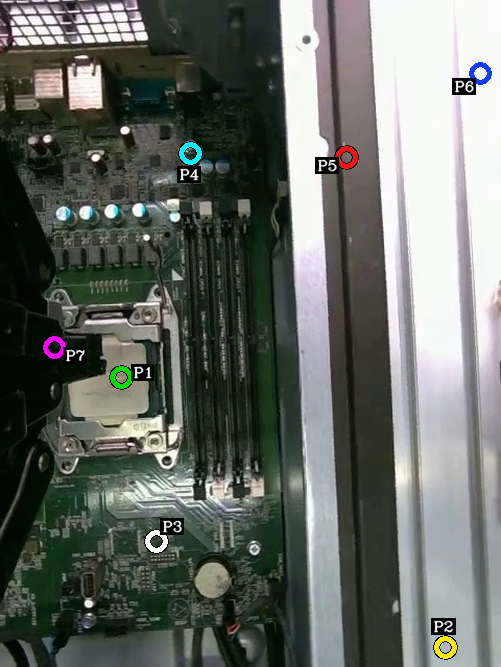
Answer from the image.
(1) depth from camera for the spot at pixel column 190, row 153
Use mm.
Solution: 232
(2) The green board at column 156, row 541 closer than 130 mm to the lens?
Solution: No
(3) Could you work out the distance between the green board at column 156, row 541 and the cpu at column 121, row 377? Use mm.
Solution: 95
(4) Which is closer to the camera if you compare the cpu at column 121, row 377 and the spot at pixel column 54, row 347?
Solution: spot at pixel column 54, row 347
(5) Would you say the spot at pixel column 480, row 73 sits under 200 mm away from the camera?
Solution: No
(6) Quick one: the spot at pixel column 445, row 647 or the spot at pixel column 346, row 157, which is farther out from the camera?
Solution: spot at pixel column 445, row 647
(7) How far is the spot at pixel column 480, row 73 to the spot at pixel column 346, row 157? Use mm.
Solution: 250
